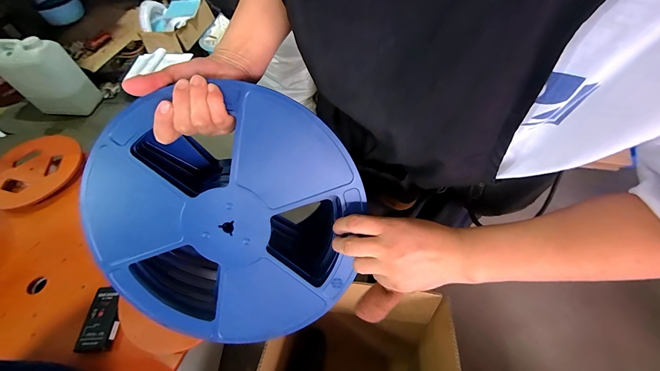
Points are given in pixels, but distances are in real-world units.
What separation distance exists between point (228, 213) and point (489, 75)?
0.286 m

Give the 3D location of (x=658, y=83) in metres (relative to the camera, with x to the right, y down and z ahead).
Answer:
(0.159, -0.049, 0.138)

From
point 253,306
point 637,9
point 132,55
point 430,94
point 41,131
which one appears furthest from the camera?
point 132,55

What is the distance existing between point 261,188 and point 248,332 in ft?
0.630

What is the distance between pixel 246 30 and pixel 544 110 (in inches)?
12.29

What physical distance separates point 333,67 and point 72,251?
2.792 feet

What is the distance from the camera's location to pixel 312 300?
364 millimetres

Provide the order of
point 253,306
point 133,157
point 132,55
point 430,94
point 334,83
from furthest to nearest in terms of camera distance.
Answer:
point 132,55
point 253,306
point 133,157
point 334,83
point 430,94

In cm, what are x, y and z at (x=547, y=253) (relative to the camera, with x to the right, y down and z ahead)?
(19.5, 6.1, 25.6)

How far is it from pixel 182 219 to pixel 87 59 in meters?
1.928

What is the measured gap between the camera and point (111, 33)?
1.714m

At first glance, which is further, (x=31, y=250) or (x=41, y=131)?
(x=41, y=131)

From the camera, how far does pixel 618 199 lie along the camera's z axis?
249 mm

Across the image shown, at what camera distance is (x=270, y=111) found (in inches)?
12.44

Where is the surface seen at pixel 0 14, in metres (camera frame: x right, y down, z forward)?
(-1.746, -0.907, 1.513)

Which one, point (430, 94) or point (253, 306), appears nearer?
point (430, 94)

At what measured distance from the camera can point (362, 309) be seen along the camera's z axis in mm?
368

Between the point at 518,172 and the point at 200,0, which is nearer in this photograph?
the point at 518,172

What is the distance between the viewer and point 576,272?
250 millimetres

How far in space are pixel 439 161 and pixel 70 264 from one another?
90.0 cm

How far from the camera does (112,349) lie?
0.592 m

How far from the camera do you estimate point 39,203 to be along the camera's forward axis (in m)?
0.786

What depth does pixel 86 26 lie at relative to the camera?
1.787 metres
